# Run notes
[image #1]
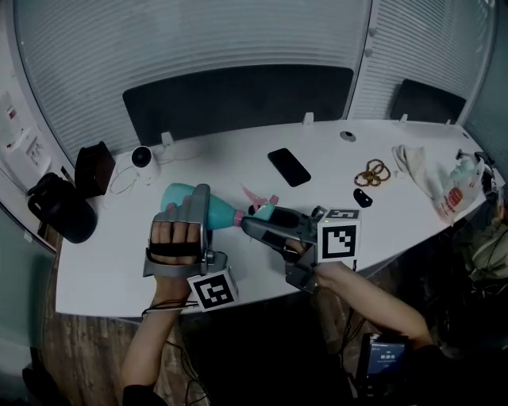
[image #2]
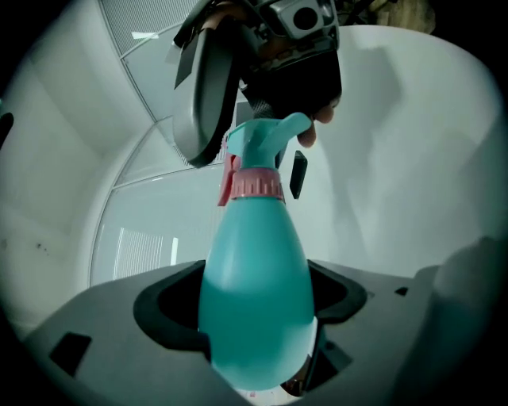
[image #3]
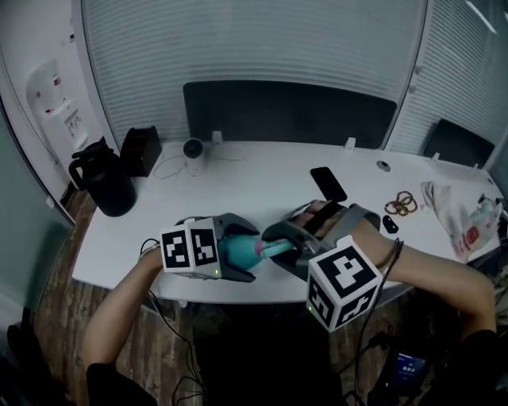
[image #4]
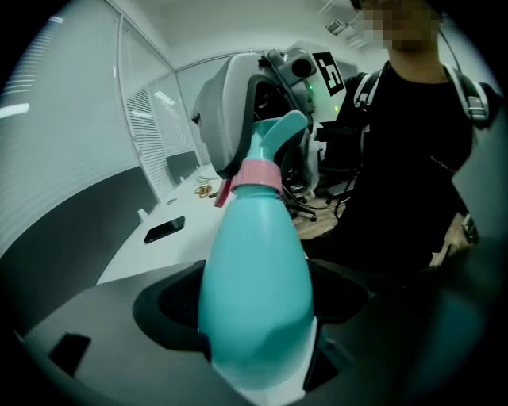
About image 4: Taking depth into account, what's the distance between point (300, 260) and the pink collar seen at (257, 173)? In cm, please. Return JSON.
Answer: {"result_cm": 6.8}
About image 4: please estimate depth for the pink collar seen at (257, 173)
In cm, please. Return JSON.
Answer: {"result_cm": 8.3}
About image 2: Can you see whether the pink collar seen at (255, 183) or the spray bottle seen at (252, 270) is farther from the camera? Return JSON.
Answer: {"result": "pink collar"}
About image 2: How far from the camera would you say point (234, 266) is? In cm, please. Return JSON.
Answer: {"result_cm": 6.4}
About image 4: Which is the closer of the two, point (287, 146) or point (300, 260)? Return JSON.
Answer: {"result": "point (300, 260)"}
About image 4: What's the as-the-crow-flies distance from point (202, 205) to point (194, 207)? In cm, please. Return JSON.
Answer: {"result_cm": 3.5}
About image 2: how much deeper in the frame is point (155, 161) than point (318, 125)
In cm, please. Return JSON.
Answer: {"result_cm": 70.3}
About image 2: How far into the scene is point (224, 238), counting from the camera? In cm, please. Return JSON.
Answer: {"result_cm": 7.8}
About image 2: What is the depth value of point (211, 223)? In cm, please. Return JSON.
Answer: {"result_cm": 59.1}
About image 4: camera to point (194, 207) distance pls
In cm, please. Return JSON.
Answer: {"result_cm": 43.8}
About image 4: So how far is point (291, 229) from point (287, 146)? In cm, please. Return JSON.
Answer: {"result_cm": 7.3}
